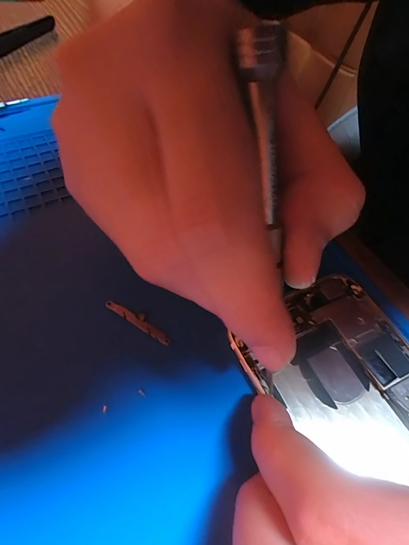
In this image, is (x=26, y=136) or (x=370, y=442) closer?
(x=370, y=442)

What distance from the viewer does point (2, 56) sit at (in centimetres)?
23.9

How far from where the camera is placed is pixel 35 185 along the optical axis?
0.545ft

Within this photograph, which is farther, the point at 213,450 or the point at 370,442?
the point at 370,442

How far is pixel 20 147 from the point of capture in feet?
0.597

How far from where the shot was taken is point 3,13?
0.302 m

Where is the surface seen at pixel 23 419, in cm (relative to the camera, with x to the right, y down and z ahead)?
(-6.2, 5.2, 10.1)

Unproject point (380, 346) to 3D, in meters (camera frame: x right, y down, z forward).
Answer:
(0.073, 0.032, 0.129)

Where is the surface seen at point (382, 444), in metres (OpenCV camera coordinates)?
(0.073, 0.072, 0.124)

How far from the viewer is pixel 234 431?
107mm

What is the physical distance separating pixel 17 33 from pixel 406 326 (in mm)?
334

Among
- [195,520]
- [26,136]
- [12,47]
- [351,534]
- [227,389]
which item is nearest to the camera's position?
[351,534]

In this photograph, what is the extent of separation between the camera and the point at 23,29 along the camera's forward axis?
253 mm

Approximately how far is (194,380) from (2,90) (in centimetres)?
23.3

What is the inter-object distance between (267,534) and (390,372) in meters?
0.081

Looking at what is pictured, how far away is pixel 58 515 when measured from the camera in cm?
9.0

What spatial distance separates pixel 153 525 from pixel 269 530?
43 millimetres

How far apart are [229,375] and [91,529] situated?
0.218ft

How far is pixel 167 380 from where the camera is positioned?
117 millimetres

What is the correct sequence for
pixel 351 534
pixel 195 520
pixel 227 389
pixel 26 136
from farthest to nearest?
pixel 26 136, pixel 227 389, pixel 195 520, pixel 351 534

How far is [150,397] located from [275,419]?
0.154 feet

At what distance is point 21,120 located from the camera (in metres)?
0.196

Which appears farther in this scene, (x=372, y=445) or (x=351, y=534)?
(x=372, y=445)
